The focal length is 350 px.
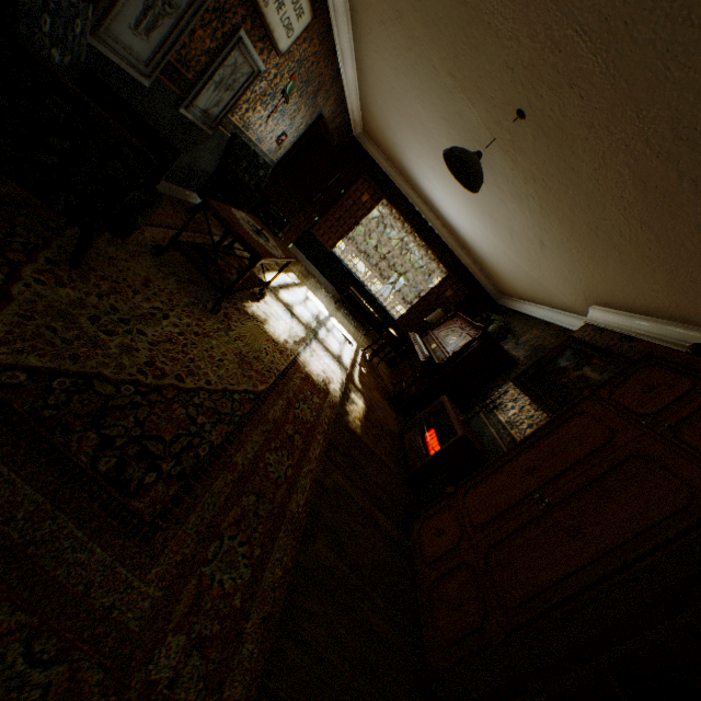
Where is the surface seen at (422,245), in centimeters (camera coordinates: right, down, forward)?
(182, -265, 887)

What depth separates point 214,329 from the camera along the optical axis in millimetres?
3053

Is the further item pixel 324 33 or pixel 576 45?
pixel 324 33

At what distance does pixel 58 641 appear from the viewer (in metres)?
1.03

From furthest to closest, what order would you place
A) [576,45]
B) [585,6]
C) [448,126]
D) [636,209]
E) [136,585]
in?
[448,126] → [636,209] → [576,45] → [585,6] → [136,585]

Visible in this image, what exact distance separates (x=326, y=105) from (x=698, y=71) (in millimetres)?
5687

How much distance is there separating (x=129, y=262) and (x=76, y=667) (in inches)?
100

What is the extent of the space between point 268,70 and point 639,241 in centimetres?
443

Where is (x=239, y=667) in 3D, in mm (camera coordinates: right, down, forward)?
(-432, 1232, 1362)

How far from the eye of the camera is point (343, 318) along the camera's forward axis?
8266mm

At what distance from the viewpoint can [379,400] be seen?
18.8ft

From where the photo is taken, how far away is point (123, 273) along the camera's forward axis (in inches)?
102

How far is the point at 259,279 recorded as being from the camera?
14.0ft

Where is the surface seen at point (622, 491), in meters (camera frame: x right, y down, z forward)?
(1.62, 0.84, 2.09)

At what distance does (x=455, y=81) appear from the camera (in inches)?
139

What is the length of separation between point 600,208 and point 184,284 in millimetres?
3807

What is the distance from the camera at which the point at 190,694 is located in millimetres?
1181

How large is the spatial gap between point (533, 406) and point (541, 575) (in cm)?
256

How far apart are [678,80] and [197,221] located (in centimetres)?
481

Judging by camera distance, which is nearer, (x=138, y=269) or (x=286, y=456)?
(x=286, y=456)

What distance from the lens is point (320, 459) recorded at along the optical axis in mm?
2920

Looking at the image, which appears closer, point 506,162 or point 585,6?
point 585,6

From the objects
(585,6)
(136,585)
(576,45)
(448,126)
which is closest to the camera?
(136,585)
